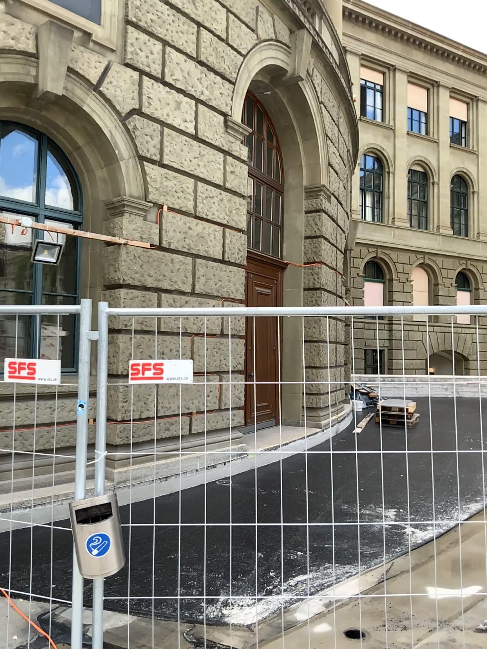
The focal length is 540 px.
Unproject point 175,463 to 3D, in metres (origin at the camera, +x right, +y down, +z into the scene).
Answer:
(-0.29, 0.59, 2.28)

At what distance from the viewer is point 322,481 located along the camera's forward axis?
2285 millimetres

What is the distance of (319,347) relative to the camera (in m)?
2.32

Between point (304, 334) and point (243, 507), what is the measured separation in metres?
0.77

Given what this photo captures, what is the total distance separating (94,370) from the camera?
2.24m

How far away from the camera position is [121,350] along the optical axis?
2.32 m

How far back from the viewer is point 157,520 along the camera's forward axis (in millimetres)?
2285

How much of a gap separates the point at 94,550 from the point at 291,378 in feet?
3.36

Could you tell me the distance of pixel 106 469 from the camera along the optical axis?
7.43 feet

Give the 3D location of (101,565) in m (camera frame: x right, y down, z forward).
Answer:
(-0.54, 0.92, 2.06)

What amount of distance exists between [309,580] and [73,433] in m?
2.52

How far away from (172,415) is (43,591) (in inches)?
83.3

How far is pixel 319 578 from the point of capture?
4.02 m

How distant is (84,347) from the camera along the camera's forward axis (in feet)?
7.26

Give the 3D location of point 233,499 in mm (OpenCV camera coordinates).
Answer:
(-47, 746, 2281)

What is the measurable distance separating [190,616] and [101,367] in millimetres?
2018

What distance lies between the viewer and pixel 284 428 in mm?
2311

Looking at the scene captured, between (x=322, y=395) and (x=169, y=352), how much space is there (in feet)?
2.23
